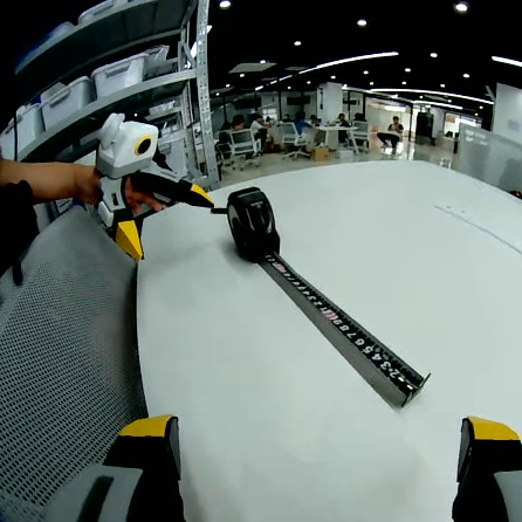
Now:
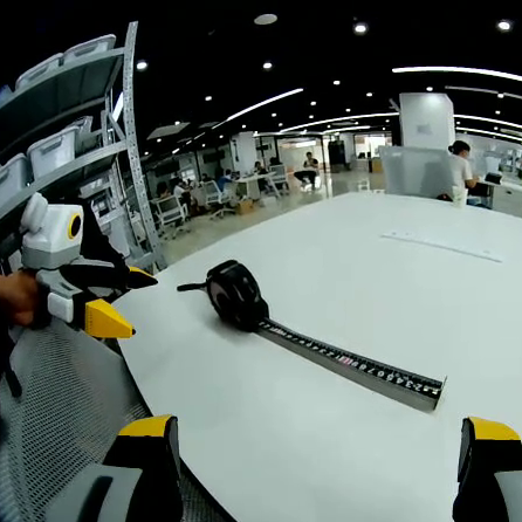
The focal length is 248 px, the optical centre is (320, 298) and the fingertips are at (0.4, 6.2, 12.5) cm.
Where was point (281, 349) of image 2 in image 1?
[275, 286]
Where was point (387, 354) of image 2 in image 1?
[383, 328]
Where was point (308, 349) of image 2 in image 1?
[299, 292]
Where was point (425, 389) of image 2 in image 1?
[401, 378]
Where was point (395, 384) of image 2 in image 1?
[369, 360]
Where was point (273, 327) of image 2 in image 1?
[277, 262]
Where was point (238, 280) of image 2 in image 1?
[251, 205]
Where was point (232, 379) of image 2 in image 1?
[216, 303]
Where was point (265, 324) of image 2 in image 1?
[270, 258]
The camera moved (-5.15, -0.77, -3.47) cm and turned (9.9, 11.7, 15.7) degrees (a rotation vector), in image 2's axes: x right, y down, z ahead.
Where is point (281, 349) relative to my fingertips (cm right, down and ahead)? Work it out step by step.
Match in image 1: (275, 286)
Lens distortion: small
Corrected for the turn = (275, 286) rotated by (-9.9, -11.7, -15.7) degrees = (224, 350)
Disparity in x = 224 - 281 = -57 px
Pixels from centre = 224 - 320 = -96 px
Depth = (focal length · move right - pixels from centre · move ahead) / disparity = (248 · (-5.15) - (-96) · (-3.47)) / (-57) = (-1277.2 - 333.12) / (-57) = -1610.32 / (-57) = 28.3 cm
Right of the camera ≈ -4.6 cm
Down from the camera ≈ 5.9 cm
From the fingertips = (right, down, depth) - fingertips = (-4.6, 5.9, 28.3) - (0.4, 6.2, 12.5) = (-5.0, -0.3, 15.8) cm
Is that point where the fingertips would close? no
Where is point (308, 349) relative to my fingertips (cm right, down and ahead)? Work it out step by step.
Match in image 1: (299, 292)
Lens distortion: small
Corrected for the turn = (299, 292) rotated by (-9.9, -11.7, -15.7) degrees = (251, 349)
Disparity in x = 251 - 308 = -57 px
Pixels from centre = 251 - 320 = -69 px
Depth = (focal length · move right - pixels from centre · move ahead) / disparity = (248 · (-5.15) - (-69) · (-3.47)) / (-57) = (-1277.2 - 239.43) / (-57) = -1516.63 / (-57) = 26.6 cm
Right of the camera = (x - centre x) · depth / focal length = (308 - 320) · 26.6 / 248 = -1.3 cm
Down from the camera = (y - centre y) · depth / focal length = (349 - 298) · 26.6 / 248 = 5.5 cm
From the fingertips = (right, down, depth) - fingertips = (-1.3, 5.5, 26.6) - (0.4, 6.2, 12.5) = (-1.7, -0.7, 14.1) cm
Is that point where the fingertips would close? no
